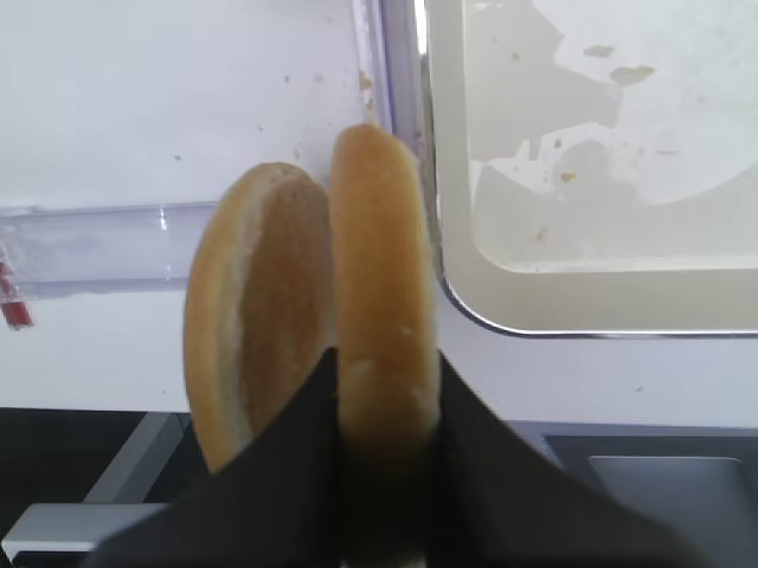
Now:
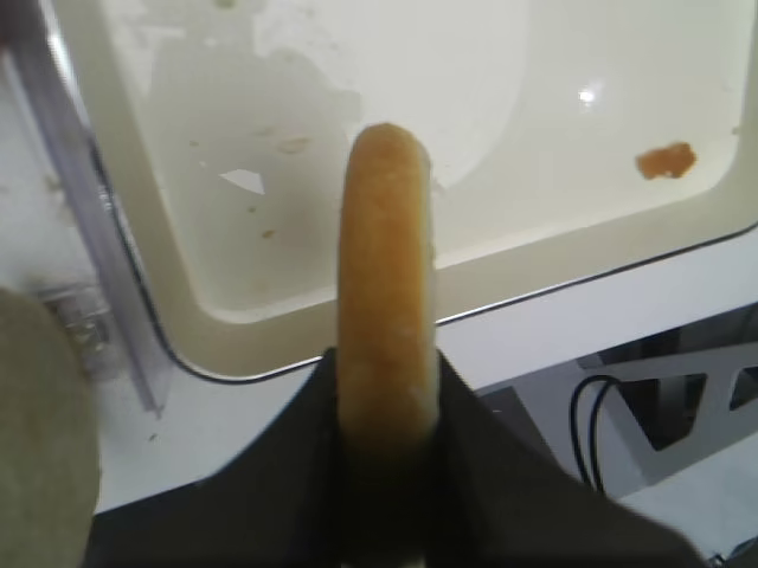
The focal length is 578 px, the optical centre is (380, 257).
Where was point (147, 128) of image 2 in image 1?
[475, 29]
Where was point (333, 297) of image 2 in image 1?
[624, 266]
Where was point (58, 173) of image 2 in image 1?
[373, 71]
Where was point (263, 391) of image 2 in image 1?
[511, 349]
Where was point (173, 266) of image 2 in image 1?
[458, 191]
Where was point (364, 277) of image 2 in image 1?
moved
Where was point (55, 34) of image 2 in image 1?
out of view
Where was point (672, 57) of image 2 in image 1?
out of view
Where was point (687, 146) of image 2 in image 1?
out of view
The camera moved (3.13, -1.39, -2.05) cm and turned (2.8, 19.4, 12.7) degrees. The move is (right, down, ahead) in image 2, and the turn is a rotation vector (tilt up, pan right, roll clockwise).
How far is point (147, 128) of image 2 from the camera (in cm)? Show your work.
In image 1: (475, 29)
Lens distortion: small
Without the rotation = (475, 29) rotated by (-2.8, -19.4, -12.7) degrees = (229, 64)
Shift in x = 229 - 147 = 82 px
Pixels from centre = 229 - 380 = -151 px
Depth = (focal length · move right - pixels from centre · move ahead) / shift = (578 · 3.13 - (-151) · (-2.05)) / 82 = (1809.14 - 309.55) / 82 = 1499.59 / 82 = 18.3 cm
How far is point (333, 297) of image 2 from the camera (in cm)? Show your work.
In image 1: (624, 266)
Lens distortion: small
Without the rotation = (624, 266) rotated by (-2.8, -19.4, -12.7) degrees = (416, 263)
Shift in x = 416 - 333 = 83 px
Pixels from centre = 416 - 380 = 36 px
Depth = (focal length · move right - pixels from centre · move ahead) / shift = (578 · 3.13 - 36 · (-2.05)) / 83 = (1809.14 - (-73.8)) / 83 = 1882.94 / 83 = 22.7 cm
